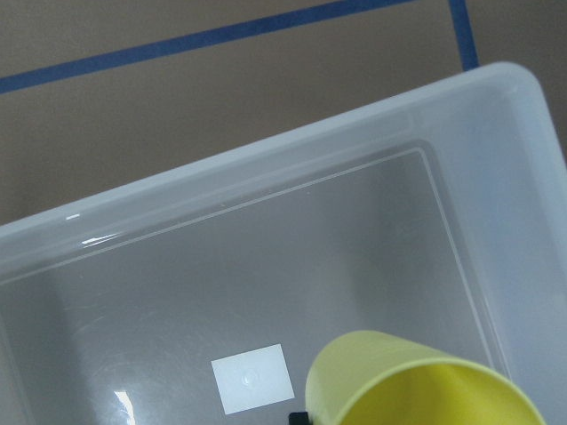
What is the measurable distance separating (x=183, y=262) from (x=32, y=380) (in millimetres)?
125

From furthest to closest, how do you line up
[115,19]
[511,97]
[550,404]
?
[115,19] > [550,404] > [511,97]

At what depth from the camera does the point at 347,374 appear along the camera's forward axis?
174 millimetres

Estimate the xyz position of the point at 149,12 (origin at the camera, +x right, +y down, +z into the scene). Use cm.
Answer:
(-8.4, -12.6, 26.2)

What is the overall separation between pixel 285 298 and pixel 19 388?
183mm

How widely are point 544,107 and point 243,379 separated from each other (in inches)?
8.52

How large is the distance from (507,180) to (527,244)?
0.104 feet

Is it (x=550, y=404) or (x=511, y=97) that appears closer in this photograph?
(x=511, y=97)

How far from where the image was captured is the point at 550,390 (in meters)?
0.23

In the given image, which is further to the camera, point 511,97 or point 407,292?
point 407,292

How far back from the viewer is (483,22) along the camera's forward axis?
0.25m

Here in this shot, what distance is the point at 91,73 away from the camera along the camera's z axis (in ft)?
0.86

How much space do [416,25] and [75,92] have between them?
8.56 inches

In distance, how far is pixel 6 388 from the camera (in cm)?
26.5

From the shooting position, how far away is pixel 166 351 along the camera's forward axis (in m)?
0.26

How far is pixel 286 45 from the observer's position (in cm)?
25.8

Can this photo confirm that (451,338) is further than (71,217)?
Yes

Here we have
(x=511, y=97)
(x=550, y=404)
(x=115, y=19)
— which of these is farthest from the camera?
(x=115, y=19)

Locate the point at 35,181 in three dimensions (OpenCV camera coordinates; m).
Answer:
(-0.159, -0.020, 0.265)

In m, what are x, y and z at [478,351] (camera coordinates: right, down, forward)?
(0.120, 0.085, 0.252)

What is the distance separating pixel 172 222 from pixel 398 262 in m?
0.14

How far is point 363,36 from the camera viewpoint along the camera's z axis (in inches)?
10.07

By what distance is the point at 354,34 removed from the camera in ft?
0.84
